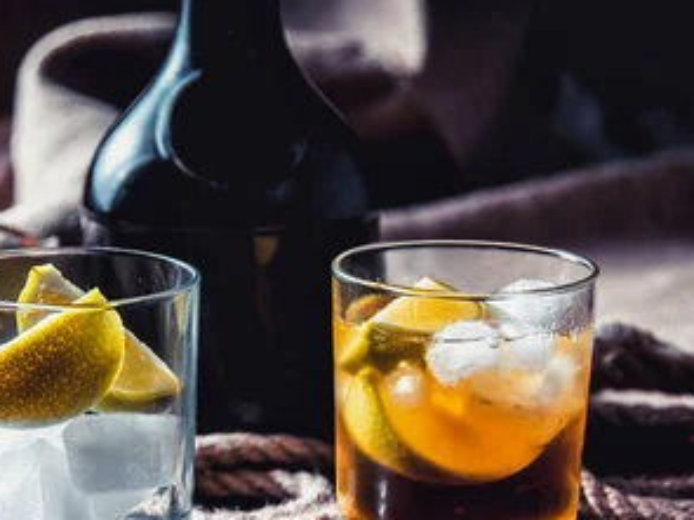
the lemon slice at x=462, y=427, width
Use m. Just the number.
Answer:
0.022
Let's figure out how wide the lime wedge at x=135, y=351 is. Use m. Just the number.
Answer:
0.021
